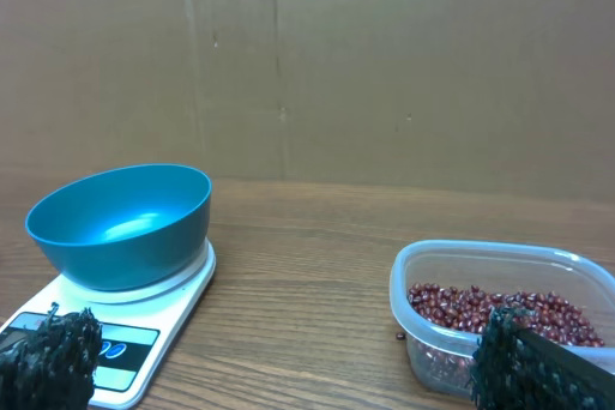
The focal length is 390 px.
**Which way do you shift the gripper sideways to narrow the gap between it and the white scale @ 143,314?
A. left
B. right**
A.

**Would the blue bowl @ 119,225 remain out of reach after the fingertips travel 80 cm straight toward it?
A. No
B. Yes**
A.

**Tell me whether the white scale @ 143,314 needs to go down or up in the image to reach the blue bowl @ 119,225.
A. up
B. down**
A.

